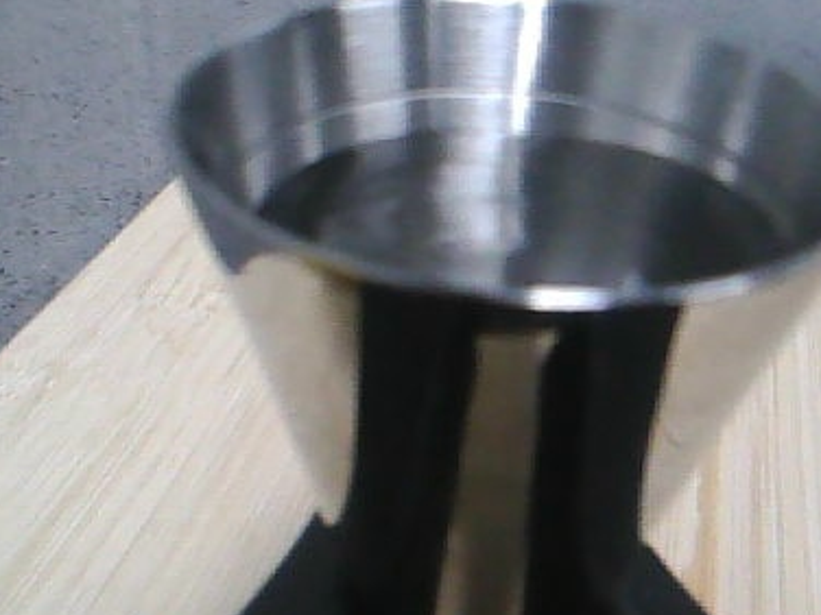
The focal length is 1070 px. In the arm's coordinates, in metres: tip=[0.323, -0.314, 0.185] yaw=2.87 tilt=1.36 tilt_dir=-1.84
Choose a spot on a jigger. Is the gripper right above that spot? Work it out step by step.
Jigger: at (522, 230)
Where the gripper would land: (469, 558)
Offset right in the picture ≈ 0.004 m
Offset up in the picture ≈ 0.001 m
Picture right, in the arm's axes = (cos(yaw), sin(yaw)) = (cos(2.87), sin(2.87)) = (-0.963, 0.268)
Picture up, in the arm's axes = (-sin(yaw), cos(yaw)) = (-0.268, -0.963)
Move = offset right * picture right + offset up * picture up = 0.004 * (-0.963, 0.268) + 0.001 * (-0.268, -0.963) = (-0.004, 0.000) m
New position = tip + move = (0.323, -0.314) + (-0.004, 0.000) = (0.319, -0.314) m
Length of the move = sqrt((-0.004)^2 + 0.000^2) = 0.004 m
Lined up (within 0.02 m)? 0.004 < 0.02, so yes
